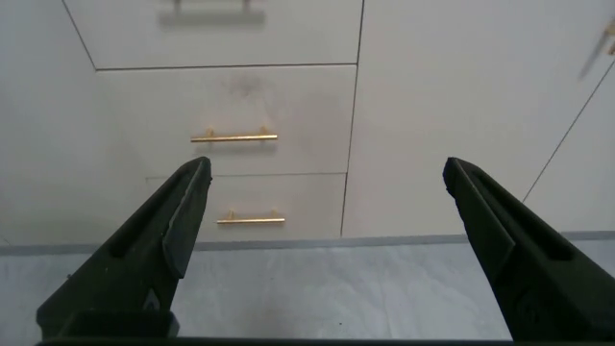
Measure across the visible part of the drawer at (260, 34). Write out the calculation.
Real size ≈ 35.8 cm
Edge pixels: (80, 34), (358, 34)
Size in pixels = 358 − 80 = 278 px
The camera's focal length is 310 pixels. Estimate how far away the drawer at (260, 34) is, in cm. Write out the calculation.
Depth = focal length × real size ÷ size in pixels = 310 × 35.8 ÷ 278 = 39.9 cm
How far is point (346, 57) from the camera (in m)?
0.421
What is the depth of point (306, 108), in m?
0.470
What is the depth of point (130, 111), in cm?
47.3
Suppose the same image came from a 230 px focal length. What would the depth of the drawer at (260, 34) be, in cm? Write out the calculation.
Depth = focal length × real size ÷ size in pixels = 230 × 35.8 ÷ 278 = 29.6 cm
